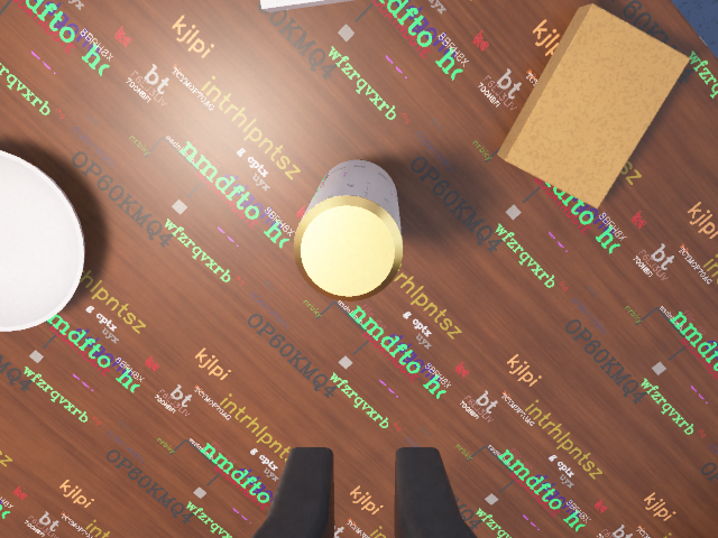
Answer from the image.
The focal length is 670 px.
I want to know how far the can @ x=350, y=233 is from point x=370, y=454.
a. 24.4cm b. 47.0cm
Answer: a
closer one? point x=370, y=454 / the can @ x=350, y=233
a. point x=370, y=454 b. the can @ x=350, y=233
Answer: b
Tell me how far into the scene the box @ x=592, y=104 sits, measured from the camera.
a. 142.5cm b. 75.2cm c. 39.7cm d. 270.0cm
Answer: c
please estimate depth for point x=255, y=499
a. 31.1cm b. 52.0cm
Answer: b
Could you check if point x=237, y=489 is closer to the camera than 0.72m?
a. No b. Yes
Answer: b
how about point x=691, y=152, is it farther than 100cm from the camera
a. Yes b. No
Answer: b
